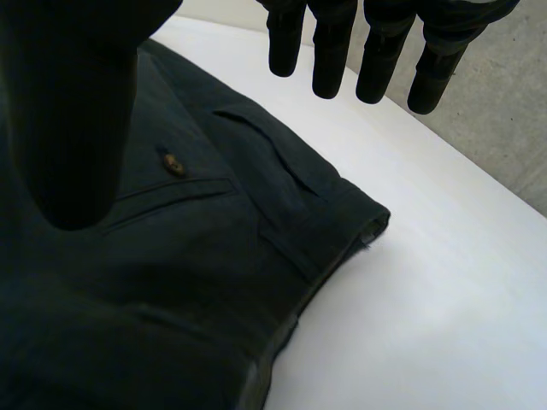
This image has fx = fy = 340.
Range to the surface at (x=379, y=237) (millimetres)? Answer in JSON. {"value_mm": 323}
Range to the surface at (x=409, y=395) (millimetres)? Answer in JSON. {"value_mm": 207}
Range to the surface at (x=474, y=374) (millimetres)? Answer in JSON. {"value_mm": 233}
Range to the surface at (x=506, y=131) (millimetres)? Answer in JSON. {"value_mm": 554}
